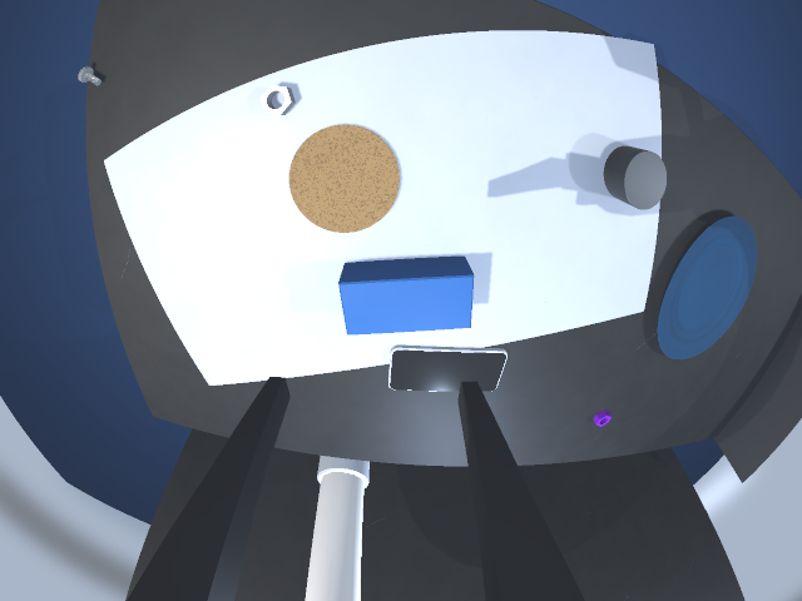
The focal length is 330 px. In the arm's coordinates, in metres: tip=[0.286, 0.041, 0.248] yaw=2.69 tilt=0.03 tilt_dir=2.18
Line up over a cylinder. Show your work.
Cylinder: pixel (635, 177)
Going straight down, the gripper lands at: (384, 221)
Offset right in the image ~ 0.236 m
Offset up in the image ~ 0.070 m
Image right, in the arm's axes = (cos(yaw), sin(yaw)) = (cos(2.69), sin(2.69)) = (-0.900, 0.436)
Image up, in the arm's axes = (-sin(yaw), cos(yaw)) = (-0.436, -0.900)
Move = offset right * image right + offset up * image up = 0.236 * (-0.900, 0.436) + 0.070 * (-0.436, -0.900) = (-0.243, 0.040) m
Target = tip + move = (0.286, 0.041) + (-0.243, 0.040) = (0.043, 0.081) m
Length of the move = sqrt((-0.243)**2 + 0.040**2) = 0.246 m
Lined up before moving (within 0.02 m)? 0.246 >= 0.02, so no
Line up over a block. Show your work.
Block: pixel (406, 294)
Going straight down, the gripper lands at: (384, 221)
Offset right in the image ~ 0.020 m
Offset up in the image ~ -0.053 m
Image right, in the arm's axes = (cos(yaw), sin(yaw)) = (cos(2.69), sin(2.69)) = (-0.900, 0.436)
Image up, in the arm's axes = (-sin(yaw), cos(yaw)) = (-0.436, -0.900)
Move = offset right * image right + offset up * image up = 0.020 * (-0.900, 0.436) + (-0.053) * (-0.436, -0.900) = (0.005, 0.056) m
Target = tip + move = (0.286, 0.041) + (0.005, 0.056) = (0.291, 0.097) m
Length of the move = sqrt(0.005**2 + 0.056**2) = 0.056 m
Lined up before moving (within 0.02 m)? 0.056 >= 0.02, so no
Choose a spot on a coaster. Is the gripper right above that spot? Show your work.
Coaster: pixel (343, 178)
Going straight down, the gripper lands at: (384, 221)
Offset right in the image ~ -0.036 m
Offset up in the image ~ 0.042 m
Image right, in the arm's axes = (cos(yaw), sin(yaw)) = (cos(2.69), sin(2.69)) = (-0.900, 0.436)
Image up, in the arm's axes = (-sin(yaw), cos(yaw)) = (-0.436, -0.900)
Move = offset right * image right + offset up * image up = -0.036 * (-0.900, 0.436) + 0.042 * (-0.436, -0.900) = (0.014, -0.053) m
Target = tip + move = (0.286, 0.041) + (0.014, -0.053) = (0.300, -0.012) m
Length of the move = sqrt(0.014**2 + (-0.053)**2) = 0.055 m
Lined up (within 0.02 m)? 0.055 >= 0.02, so no
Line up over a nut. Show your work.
Nut: pixel (271, 94)
Going straight down, the gripper lands at: (384, 221)
Offset right in the image ~ -0.099 m
Offset up in the image ~ 0.126 m
Image right, in the arm's axes = (cos(yaw), sin(yaw)) = (cos(2.69), sin(2.69)) = (-0.900, 0.436)
Image up, in the arm's axes = (-sin(yaw), cos(yaw)) = (-0.436, -0.900)
Move = offset right * image right + offset up * image up = -0.099 * (-0.900, 0.436) + 0.126 * (-0.436, -0.900) = (0.034, -0.157) m
Target = tip + move = (0.286, 0.041) + (0.034, -0.157) = (0.320, -0.116) m
Length of the move = sqrt(0.034**2 + (-0.157)**2) = 0.161 m
Lined up before moving (within 0.02 m)? 0.161 >= 0.02, so no
